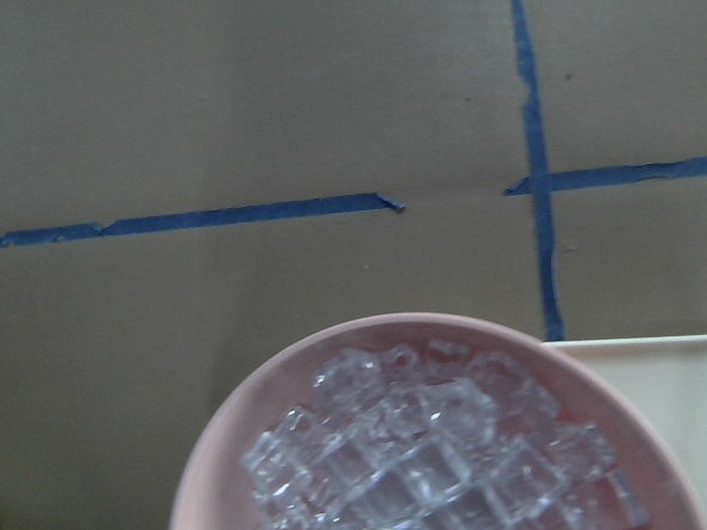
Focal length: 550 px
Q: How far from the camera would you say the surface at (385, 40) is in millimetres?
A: 322
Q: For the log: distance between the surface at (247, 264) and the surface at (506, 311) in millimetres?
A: 153
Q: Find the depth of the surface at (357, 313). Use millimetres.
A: 316
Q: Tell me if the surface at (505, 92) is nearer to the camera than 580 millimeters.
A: Yes.
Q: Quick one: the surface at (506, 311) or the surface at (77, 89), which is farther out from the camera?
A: surface at (77, 89)
